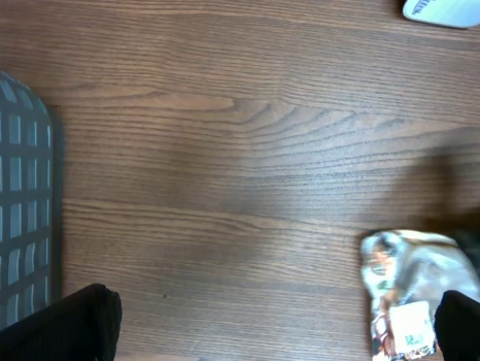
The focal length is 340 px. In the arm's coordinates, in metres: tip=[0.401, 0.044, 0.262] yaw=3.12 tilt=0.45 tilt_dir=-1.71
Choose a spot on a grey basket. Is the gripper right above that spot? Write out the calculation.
Grey basket: at (2, 191)
Spot straight below the gripper: (260, 215)
Error right in the picture ≈ -0.189 m
Error up in the picture ≈ 0.027 m
Picture right, in the arm's axes = (cos(yaw), sin(yaw)) = (cos(3.12), sin(3.12)) = (-1.000, 0.022)
Picture up, in the arm's axes = (-sin(yaw), cos(yaw)) = (-0.022, -1.000)
Move = error right × picture right + error up × picture up = -0.189 × (-1.000, 0.022) + 0.027 × (-0.022, -1.000) = (0.188, -0.031) m
New position = tip + move = (0.401, 0.044) + (0.188, -0.031) = (0.589, 0.013) m
Distance to move = √(0.188² + (-0.031)²) = 0.191 m
Lined up (within 0.02 m)? 0.191 ≥ 0.02, so no
